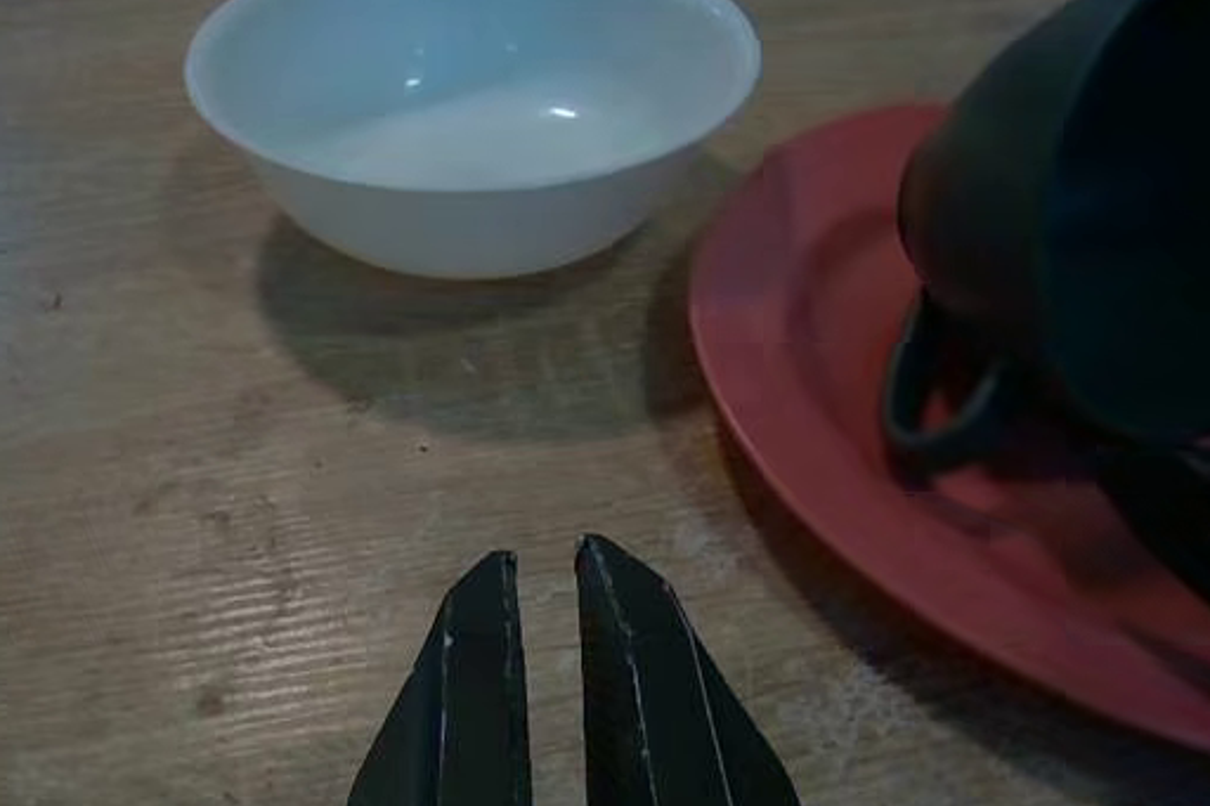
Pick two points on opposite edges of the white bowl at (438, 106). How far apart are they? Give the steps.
Real size ≈ 13.4 cm
Opposite edges: (197, 106), (738, 106)
Apparent size = 738 - 197 = 541 px
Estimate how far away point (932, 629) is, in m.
0.183
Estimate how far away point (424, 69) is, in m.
0.316
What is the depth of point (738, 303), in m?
0.231
